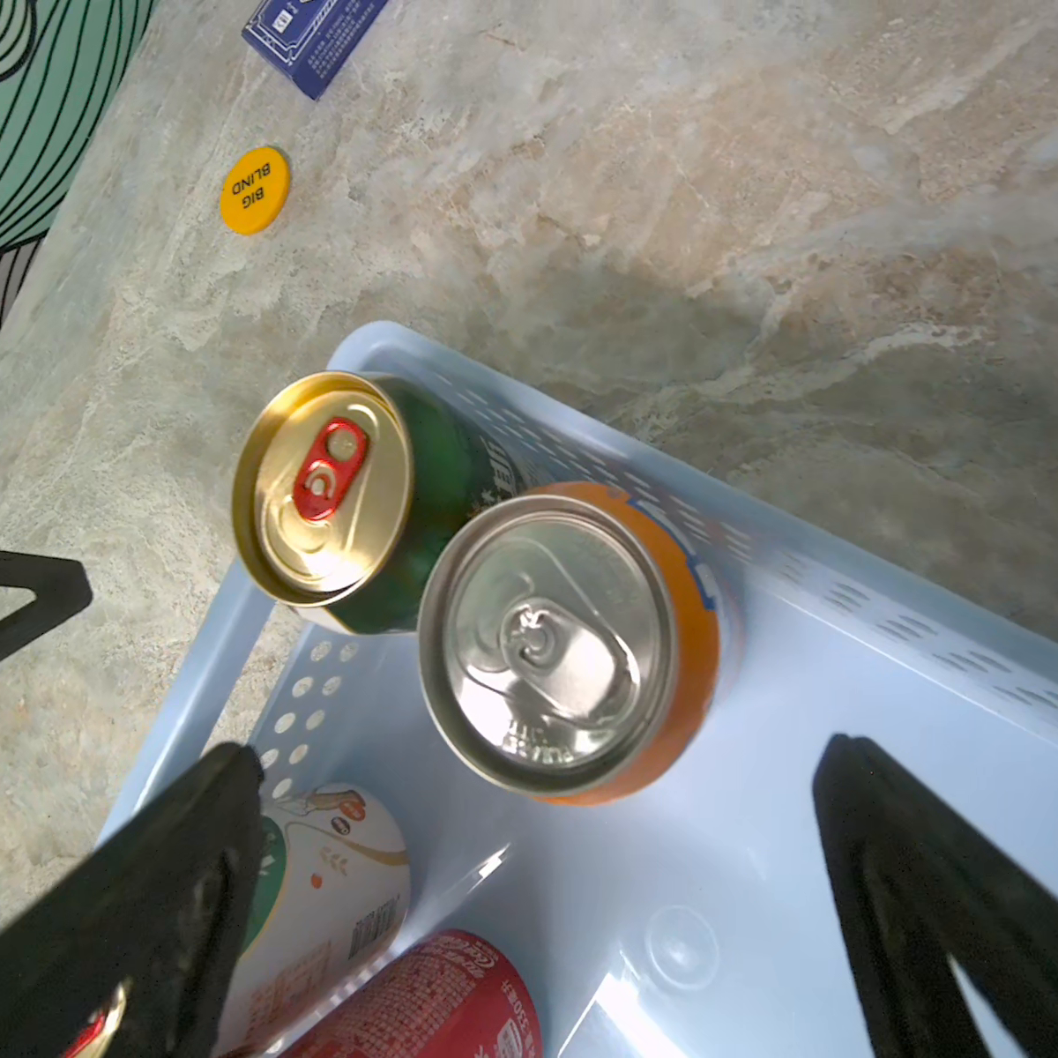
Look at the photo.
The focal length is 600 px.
<question>Can you tell how far the red can seen at (443, 1004) is from the camera?
A: 30.9 centimetres B: 18.4 centimetres</question>
<answer>B</answer>
<question>Which sits further from the lens, the yellow disc seen at (256, 185) or the orange can seen at (573, 637)?
A: the orange can B: the yellow disc</question>
<answer>B</answer>
<question>Report the point-to-point distance between the yellow disc seen at (256, 185) and the orange can seen at (573, 637).
A: 70.0 centimetres B: 37.1 centimetres</question>
<answer>B</answer>
